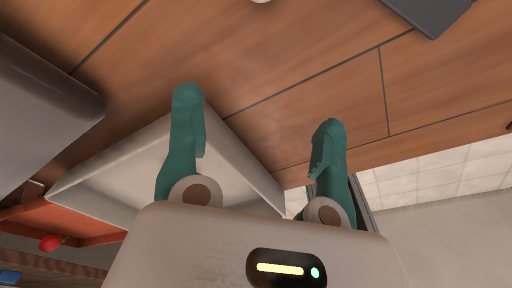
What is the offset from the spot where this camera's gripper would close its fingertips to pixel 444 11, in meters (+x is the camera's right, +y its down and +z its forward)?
(0.132, -0.077, 0.015)

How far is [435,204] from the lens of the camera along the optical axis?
181.1 centimetres

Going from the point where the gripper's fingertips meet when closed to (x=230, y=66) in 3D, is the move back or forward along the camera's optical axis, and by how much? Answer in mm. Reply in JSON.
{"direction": "forward", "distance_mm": 56}

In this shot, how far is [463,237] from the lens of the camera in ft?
5.20

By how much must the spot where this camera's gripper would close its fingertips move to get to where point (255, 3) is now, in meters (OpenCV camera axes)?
(-0.005, -0.087, 0.021)

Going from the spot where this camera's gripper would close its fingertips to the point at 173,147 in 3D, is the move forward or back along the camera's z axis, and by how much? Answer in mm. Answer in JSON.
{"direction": "back", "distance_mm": 44}

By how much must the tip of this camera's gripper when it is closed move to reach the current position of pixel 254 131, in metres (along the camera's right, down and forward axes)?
(-0.006, 0.003, 0.113)

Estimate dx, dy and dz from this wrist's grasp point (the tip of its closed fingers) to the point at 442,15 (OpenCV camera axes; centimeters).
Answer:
(13.2, -7.5, 1.7)

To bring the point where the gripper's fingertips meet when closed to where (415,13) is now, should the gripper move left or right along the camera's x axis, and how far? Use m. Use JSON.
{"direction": "right", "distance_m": 0.112}

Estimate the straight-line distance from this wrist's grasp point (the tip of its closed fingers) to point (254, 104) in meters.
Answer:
0.09

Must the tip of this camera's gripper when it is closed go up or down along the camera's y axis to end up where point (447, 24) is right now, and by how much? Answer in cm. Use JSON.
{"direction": "up", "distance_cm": 7.1}

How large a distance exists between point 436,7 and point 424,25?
0.01 meters

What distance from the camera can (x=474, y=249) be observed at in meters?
1.51

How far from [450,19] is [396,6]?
4.4cm

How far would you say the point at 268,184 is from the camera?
272mm

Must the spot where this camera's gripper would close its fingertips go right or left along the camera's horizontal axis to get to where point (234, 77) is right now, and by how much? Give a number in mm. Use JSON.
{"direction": "left", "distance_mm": 25}

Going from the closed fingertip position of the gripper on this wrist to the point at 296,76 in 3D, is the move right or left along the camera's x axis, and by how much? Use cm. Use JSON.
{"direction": "right", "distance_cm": 3.5}

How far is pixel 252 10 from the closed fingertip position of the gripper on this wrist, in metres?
0.09

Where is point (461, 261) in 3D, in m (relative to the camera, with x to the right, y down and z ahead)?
(1.641, 0.938, 1.509)

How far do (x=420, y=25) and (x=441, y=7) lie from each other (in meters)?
0.01
